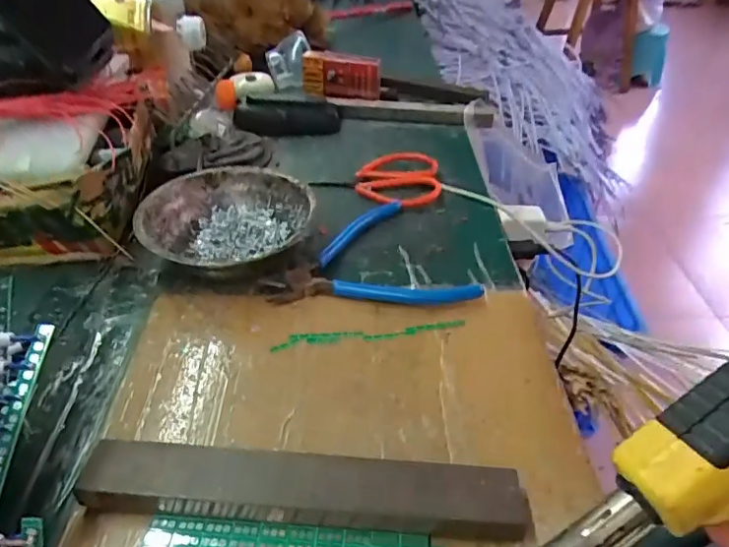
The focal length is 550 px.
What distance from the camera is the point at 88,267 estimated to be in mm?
411

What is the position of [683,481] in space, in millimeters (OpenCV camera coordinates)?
(102, 67, 176)

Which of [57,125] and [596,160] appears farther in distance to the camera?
[596,160]

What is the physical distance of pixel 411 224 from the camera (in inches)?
18.33

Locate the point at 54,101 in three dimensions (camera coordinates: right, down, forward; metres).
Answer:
(-0.238, -0.132, 0.423)

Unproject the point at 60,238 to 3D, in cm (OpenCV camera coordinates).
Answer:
(-22.2, -2.6, 40.1)

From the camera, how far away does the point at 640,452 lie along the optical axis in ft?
0.616

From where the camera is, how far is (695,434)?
182 millimetres

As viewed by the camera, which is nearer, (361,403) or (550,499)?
(550,499)

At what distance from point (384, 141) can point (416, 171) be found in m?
0.107

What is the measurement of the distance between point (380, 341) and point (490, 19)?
5.225 feet

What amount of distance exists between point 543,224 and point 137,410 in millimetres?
435

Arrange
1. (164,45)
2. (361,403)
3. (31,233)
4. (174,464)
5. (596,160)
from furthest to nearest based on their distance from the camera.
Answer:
(596,160) > (164,45) > (31,233) > (361,403) > (174,464)

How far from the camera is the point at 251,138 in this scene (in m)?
0.540

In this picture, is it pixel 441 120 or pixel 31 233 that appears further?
pixel 441 120

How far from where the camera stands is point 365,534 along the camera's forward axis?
252mm

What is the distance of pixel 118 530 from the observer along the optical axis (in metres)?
0.255

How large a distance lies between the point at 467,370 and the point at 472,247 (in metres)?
0.131

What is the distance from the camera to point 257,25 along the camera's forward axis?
698 millimetres

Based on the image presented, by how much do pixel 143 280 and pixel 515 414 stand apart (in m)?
0.272

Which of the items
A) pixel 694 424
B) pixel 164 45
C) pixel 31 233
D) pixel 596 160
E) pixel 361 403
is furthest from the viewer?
pixel 596 160

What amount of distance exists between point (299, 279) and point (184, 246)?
101 millimetres

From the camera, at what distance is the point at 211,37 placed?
0.697 metres
